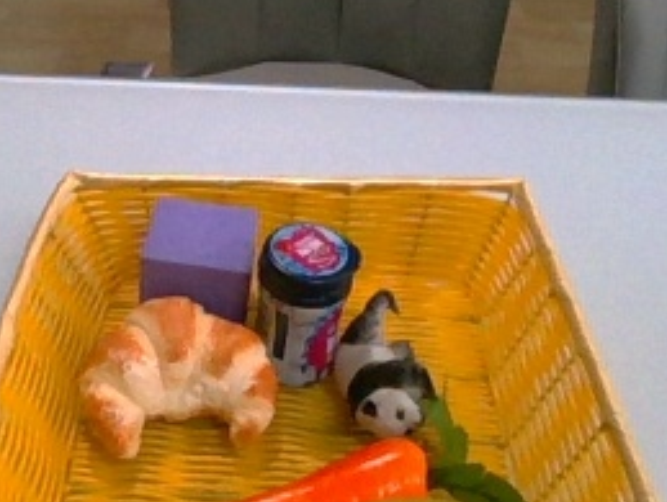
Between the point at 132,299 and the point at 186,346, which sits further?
the point at 132,299

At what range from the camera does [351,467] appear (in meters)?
0.457

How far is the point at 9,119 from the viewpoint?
77.0 cm

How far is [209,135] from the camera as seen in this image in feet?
2.517

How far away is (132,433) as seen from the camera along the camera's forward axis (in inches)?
18.81

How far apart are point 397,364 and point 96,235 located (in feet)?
0.637

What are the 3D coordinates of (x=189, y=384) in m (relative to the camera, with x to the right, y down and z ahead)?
(-0.069, 0.063, 0.496)

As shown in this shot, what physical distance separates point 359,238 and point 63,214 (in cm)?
16.9

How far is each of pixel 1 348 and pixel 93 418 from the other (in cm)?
5.4

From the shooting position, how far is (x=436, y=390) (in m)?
0.545

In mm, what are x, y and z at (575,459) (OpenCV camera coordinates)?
(106, 91, 478)

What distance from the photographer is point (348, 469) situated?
458 millimetres

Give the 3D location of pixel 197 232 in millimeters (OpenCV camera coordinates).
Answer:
(-72, -10, 537)

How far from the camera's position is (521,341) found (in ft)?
1.795

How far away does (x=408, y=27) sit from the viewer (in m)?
1.277

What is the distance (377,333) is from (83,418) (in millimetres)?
152

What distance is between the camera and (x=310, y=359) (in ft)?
1.717

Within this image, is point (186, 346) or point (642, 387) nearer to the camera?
point (186, 346)

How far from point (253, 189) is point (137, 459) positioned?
0.169 meters

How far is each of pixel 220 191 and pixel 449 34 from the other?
28.98 inches
